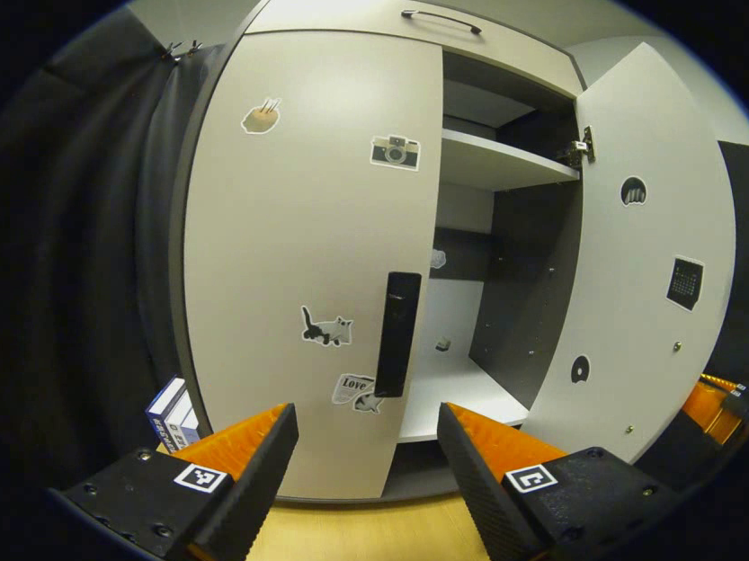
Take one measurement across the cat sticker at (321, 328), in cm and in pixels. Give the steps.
Real size ≈ 5.0 cm
Opposite edges: (304, 323), (351, 337)
Apparent size = √((351 - 304)² + (337 - 323)²) = 49 px
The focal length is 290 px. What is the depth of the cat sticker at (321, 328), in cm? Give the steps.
Depth = focal length × real size / apparent size = 290 × 5.0 / 49 = 29.6 cm
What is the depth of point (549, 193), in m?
0.395
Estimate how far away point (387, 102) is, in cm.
24.0
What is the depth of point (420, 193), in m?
0.264
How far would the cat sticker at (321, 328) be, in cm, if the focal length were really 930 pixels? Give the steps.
Depth = focal length × real size / apparent size = 930 × 5.0 / 49 = 94.9 cm
